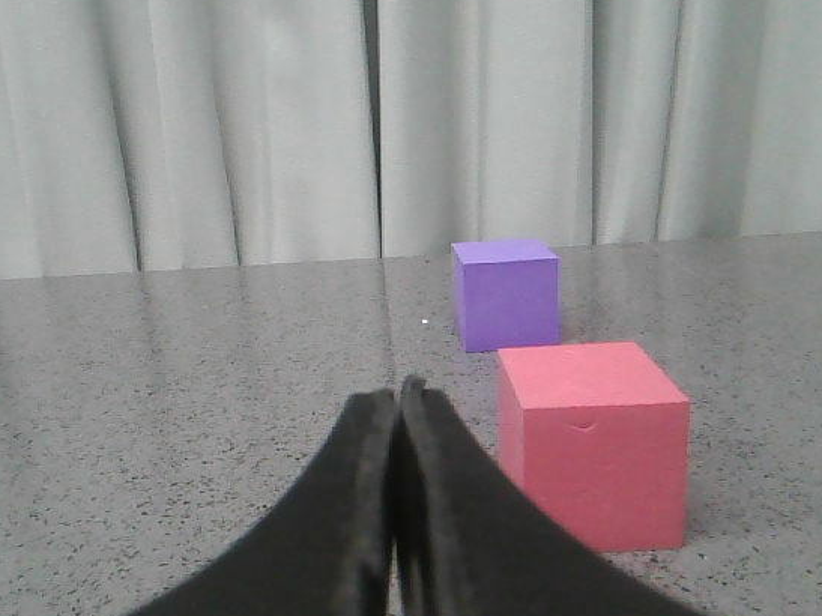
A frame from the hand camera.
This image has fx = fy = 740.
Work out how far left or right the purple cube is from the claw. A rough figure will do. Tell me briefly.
Best guess: 75 mm to the right.
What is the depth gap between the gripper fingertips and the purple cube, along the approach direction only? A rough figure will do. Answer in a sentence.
The purple cube is 336 mm ahead.
